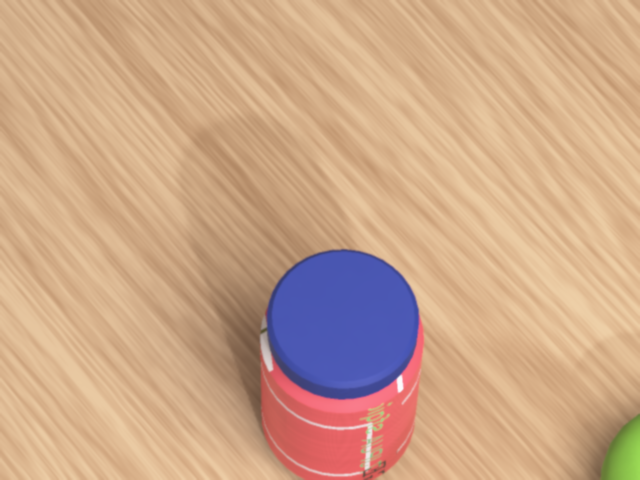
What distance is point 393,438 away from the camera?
111.2 centimetres

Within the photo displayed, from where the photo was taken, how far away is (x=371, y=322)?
1.06 m

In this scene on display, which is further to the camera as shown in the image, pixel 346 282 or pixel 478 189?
pixel 478 189

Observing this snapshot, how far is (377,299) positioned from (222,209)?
0.494 feet

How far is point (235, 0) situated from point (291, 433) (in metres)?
0.23

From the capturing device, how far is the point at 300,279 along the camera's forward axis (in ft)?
3.51

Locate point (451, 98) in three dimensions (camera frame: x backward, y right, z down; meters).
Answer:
(-1.222, 0.057, -0.061)

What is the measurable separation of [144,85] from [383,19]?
4.30 inches

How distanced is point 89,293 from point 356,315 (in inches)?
6.33

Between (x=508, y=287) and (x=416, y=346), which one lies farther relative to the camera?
(x=508, y=287)

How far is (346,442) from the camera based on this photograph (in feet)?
3.59

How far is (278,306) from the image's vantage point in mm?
1064

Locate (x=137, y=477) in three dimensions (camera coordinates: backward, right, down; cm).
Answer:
(-114.4, -7.4, 9.6)

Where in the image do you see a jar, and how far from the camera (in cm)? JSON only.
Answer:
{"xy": [340, 366], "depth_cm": 105.3}

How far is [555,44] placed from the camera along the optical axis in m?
1.24

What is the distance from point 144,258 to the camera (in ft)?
3.90

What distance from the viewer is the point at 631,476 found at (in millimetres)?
1091
